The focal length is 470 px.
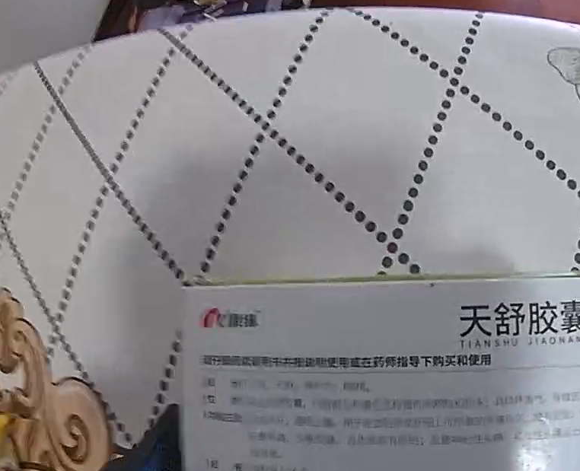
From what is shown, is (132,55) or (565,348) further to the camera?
(132,55)

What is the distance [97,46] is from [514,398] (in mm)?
228

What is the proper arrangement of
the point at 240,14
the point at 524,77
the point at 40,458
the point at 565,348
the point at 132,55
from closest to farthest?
the point at 565,348, the point at 524,77, the point at 40,458, the point at 132,55, the point at 240,14

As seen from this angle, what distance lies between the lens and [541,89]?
142mm

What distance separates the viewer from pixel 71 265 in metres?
0.18

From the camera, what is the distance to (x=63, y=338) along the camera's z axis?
17.3 centimetres

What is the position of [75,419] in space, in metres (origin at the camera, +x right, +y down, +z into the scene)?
(-0.089, 0.070, 0.164)

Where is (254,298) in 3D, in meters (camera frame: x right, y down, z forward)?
(-0.007, 0.012, 0.090)

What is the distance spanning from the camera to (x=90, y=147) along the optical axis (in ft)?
0.62

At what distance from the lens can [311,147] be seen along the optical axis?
16.0cm

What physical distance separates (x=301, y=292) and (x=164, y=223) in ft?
0.32

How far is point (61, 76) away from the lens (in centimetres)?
20.8

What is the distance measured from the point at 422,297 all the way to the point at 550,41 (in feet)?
0.42

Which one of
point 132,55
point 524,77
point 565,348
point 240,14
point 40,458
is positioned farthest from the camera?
point 240,14

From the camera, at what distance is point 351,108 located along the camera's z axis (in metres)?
0.16

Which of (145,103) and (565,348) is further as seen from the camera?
(145,103)

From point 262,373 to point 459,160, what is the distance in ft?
0.32

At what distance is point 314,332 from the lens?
0.280ft

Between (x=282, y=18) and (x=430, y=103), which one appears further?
(x=282, y=18)

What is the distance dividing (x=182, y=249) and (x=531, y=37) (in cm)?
15.0

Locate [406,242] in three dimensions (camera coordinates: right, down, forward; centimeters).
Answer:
(3.6, 0.2, 14.4)

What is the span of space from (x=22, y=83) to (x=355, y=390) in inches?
9.45

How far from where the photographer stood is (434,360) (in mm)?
78
